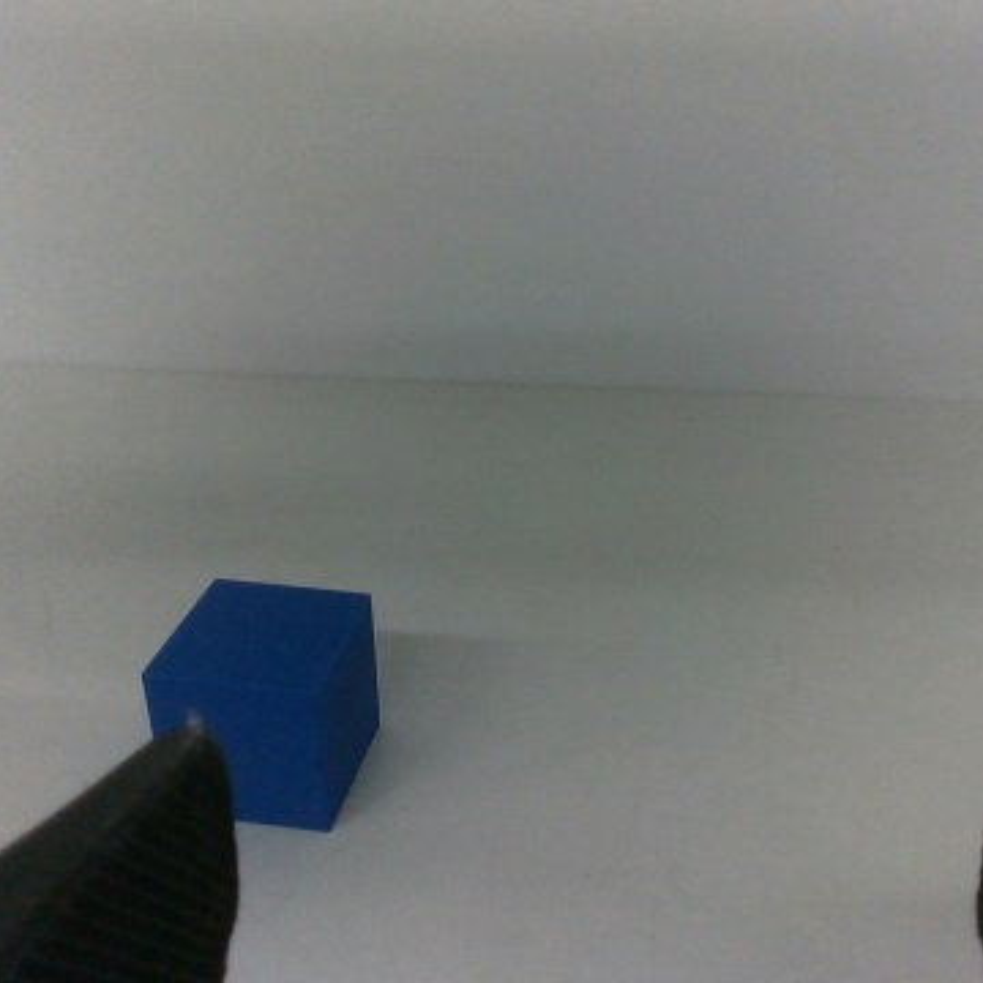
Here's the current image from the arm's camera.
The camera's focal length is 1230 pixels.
(1) Which half of the photo, right or left, would you crop off to get rid of the blue cube at pixel <263, 667>?
Solution: left
(2) Of the two sideways gaps around the blue cube at pixel <263, 667>, is the gap to the left border the larger one?
Solution: no
